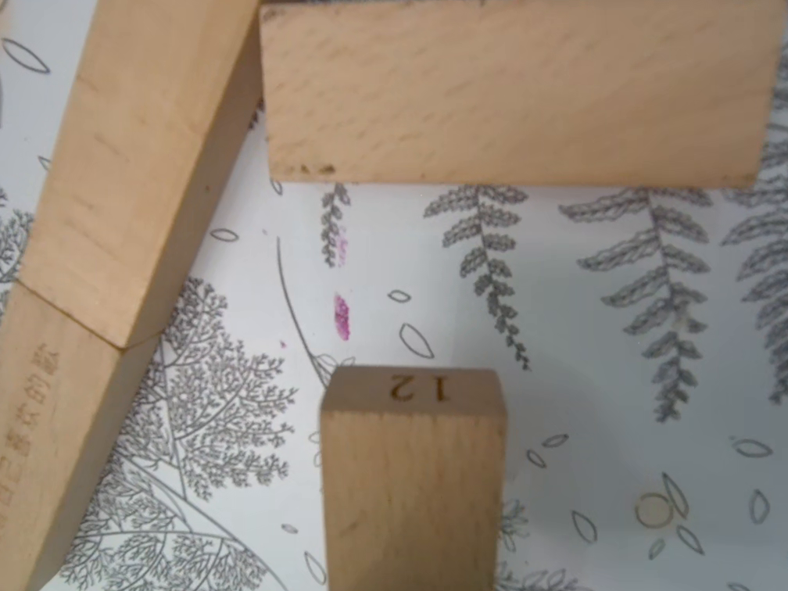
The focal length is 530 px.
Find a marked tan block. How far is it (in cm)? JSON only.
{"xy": [605, 89], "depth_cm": 7.7}
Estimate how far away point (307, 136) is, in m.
0.085
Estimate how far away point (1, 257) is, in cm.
11.6
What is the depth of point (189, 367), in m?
0.116
